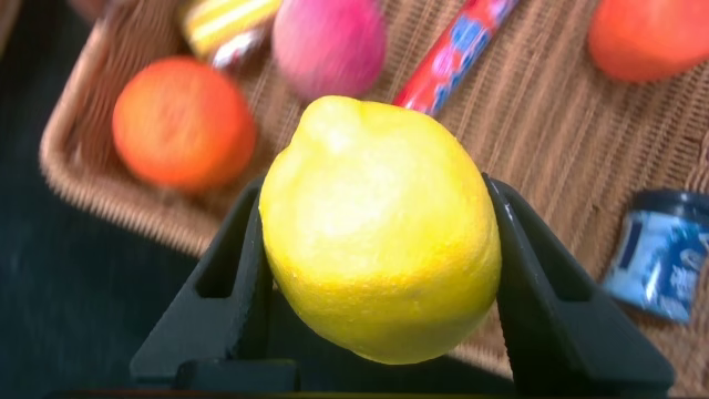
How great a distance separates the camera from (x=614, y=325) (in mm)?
77

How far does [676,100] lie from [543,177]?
0.125m

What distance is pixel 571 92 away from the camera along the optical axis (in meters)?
0.269

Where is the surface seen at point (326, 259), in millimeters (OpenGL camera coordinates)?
(-6, -13, -84)

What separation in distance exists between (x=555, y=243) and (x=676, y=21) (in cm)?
21.9

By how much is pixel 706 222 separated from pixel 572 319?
0.754ft

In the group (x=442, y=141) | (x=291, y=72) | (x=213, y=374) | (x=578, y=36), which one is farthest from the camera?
(x=578, y=36)

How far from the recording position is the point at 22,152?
24.0cm

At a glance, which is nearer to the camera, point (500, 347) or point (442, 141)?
point (442, 141)

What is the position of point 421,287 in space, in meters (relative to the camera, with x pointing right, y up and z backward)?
(0.016, -0.020, -0.084)

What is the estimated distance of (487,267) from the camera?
9.4 centimetres

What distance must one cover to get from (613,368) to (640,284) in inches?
8.34

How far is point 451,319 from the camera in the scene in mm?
93

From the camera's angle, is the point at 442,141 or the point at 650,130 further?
the point at 650,130

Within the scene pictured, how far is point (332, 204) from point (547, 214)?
9.38 inches

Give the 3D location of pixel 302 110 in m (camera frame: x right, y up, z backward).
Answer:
(-0.035, 0.066, -0.254)

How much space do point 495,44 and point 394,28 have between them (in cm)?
7.6

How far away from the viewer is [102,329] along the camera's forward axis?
24.1cm

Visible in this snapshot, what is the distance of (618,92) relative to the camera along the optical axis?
0.272 metres

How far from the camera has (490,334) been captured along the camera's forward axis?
9.82 inches

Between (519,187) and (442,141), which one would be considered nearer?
(442,141)

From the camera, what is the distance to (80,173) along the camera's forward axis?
0.600 feet

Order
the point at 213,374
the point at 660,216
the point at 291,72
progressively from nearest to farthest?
the point at 213,374
the point at 291,72
the point at 660,216
